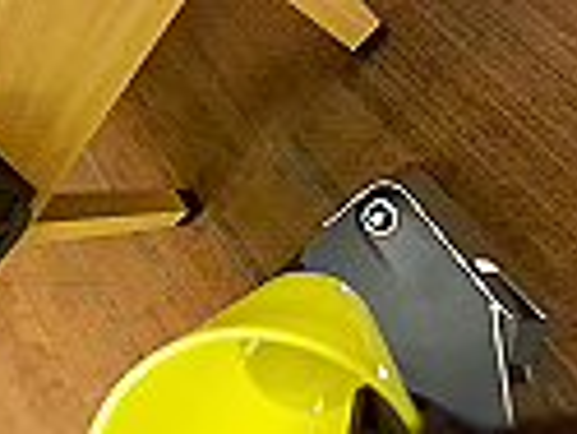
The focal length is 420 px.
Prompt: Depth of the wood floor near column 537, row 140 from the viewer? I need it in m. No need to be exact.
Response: 0.75

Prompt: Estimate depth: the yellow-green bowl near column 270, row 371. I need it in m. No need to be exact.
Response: 0.16

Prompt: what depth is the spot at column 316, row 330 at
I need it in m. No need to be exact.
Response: 0.12

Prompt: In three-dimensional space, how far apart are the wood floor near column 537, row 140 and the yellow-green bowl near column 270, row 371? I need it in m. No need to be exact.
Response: 0.78

